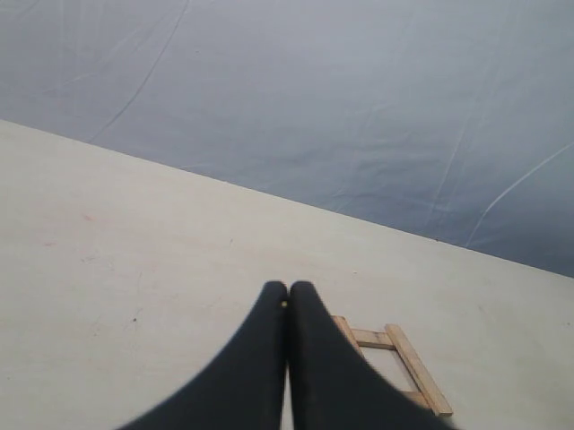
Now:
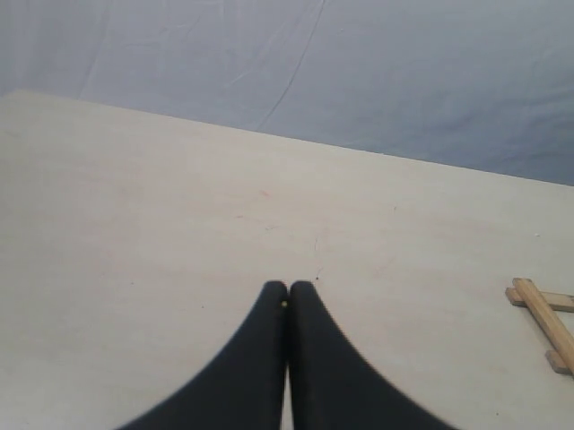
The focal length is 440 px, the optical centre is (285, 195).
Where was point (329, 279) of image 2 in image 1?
[149, 320]
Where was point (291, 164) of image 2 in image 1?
[124, 185]
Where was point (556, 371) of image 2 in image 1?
hidden
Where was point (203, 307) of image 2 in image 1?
out of view
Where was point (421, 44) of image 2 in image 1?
[270, 81]
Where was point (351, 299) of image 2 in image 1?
[170, 343]
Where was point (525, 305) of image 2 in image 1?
hidden
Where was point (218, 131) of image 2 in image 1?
[39, 137]
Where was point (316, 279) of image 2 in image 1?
[134, 319]
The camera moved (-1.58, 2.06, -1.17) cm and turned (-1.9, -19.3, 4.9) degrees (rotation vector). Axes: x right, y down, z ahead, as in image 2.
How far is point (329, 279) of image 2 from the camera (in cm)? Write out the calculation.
Same point in image 1: (149, 320)
Lens distortion: small
Corrected for the turn = (149, 320) rotated by (1.9, 19.3, -4.9) degrees = (312, 304)
Shift in y = 304 - 279 = 25 px
Pixels from centre = 304 - 195 = 109 px
Depth = (focal length · move down - pixels from centre · move ahead) / shift = (440 · 2.06 - 109 · (-1.17)) / 25 = (906.4 - (-127.53)) / 25 = 1033.93 / 25 = 41.4 cm
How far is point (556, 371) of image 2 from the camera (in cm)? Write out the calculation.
Same point in image 1: hidden, so can't triangulate
Depth ≈ 36.5 cm
